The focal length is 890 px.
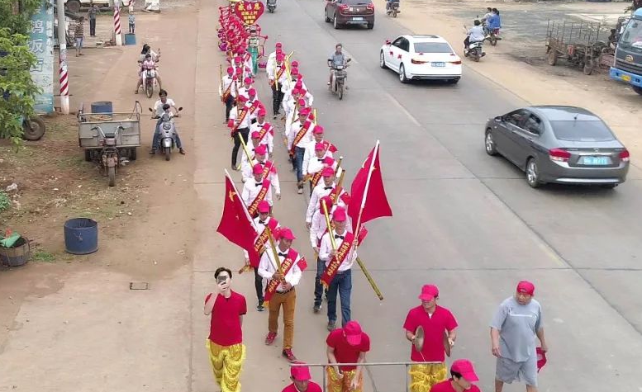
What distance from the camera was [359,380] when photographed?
826 centimetres

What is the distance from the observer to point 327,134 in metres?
20.2

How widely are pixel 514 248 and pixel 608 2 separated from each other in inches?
1578

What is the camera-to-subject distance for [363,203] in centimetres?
1096

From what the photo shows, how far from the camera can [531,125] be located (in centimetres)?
1661

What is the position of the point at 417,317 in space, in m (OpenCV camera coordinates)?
(0.91, 1.15, 8.36)

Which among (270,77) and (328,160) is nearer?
(328,160)

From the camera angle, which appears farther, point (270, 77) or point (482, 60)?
point (482, 60)

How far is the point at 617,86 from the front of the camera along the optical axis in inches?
1058

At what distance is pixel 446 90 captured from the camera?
25.7 meters

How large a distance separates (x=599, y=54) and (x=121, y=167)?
17809mm

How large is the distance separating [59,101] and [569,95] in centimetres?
1411

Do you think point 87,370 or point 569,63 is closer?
point 87,370

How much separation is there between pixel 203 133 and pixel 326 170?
937 centimetres

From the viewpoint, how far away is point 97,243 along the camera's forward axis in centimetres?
1335

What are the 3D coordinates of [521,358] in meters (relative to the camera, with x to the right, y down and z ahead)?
(1.93, 1.56, 8.47)

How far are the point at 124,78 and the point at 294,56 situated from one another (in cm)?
616

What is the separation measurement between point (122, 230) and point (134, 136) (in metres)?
3.55

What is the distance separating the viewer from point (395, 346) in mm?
10285

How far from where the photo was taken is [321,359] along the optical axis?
10094 mm

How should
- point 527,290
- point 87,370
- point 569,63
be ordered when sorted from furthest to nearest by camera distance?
point 569,63, point 87,370, point 527,290

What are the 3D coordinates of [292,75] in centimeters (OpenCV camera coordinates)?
(-60, -260, 1911)

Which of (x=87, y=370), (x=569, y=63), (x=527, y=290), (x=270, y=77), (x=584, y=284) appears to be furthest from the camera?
(x=569, y=63)
